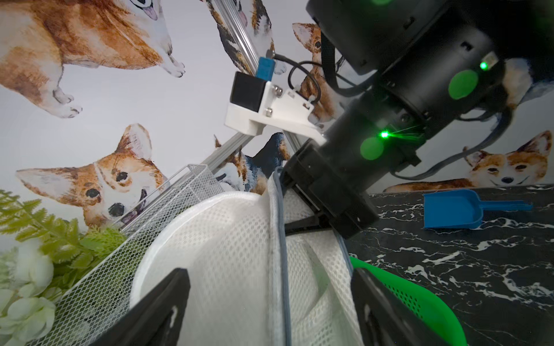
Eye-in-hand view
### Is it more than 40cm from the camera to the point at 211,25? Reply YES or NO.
YES

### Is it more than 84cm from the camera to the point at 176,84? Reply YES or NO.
NO

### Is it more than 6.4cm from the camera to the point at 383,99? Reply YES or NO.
YES

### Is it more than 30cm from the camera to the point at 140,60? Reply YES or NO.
YES

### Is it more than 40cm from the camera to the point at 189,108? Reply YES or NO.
YES

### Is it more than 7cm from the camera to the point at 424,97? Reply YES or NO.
YES

